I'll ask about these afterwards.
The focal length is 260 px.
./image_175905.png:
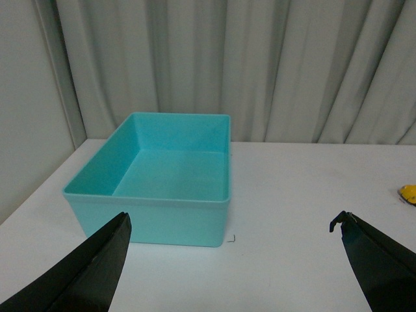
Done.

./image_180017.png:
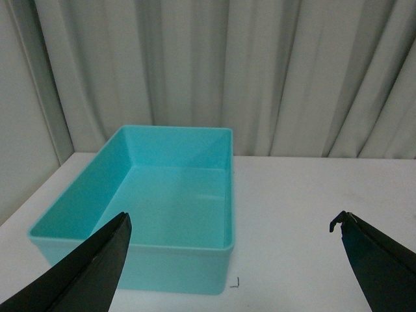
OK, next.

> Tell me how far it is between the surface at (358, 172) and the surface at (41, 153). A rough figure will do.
Roughly 70 centimeters in a straight line.
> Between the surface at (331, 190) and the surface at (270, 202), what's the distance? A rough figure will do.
Best guess: 14 centimeters.
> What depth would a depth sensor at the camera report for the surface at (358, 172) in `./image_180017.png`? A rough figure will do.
Looks like 60 centimeters.
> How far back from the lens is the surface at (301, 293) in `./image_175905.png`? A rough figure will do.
Roughly 35 centimeters.
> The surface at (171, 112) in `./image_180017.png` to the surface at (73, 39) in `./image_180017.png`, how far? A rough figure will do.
My estimate is 22 centimeters.
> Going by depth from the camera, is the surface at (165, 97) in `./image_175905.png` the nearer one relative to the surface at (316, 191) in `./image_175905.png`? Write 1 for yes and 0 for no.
0
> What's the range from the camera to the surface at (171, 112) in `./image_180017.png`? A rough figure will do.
The depth is 54 centimeters.
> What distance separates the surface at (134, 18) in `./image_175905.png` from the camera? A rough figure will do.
It's roughly 53 centimeters from the lens.
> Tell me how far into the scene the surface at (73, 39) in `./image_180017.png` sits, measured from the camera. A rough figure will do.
Estimated at 47 centimeters.
